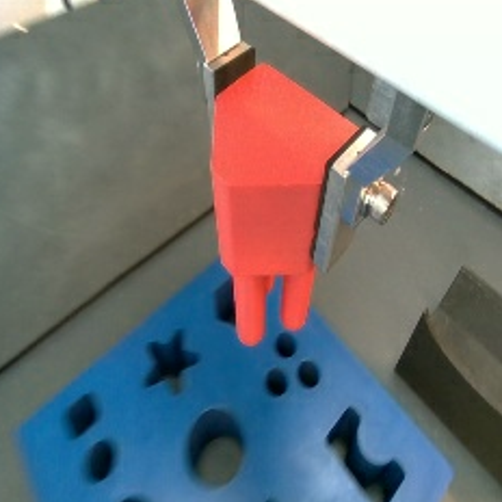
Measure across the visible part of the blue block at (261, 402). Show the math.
True size: about 26.7 cm
Edge pixels: (48, 402), (394, 402)
Apparent size = 394 - 48 = 346 px
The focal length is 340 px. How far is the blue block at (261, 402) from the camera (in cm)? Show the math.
Distance = focal length * true size / apparent size = 340 * 26.7 / 346 = 26.2 cm
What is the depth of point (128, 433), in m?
0.248
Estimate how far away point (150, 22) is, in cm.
38.3
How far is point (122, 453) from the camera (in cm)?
24.2
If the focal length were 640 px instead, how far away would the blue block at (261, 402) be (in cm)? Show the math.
Distance = focal length * true size / apparent size = 640 * 26.7 / 346 = 49.4 cm
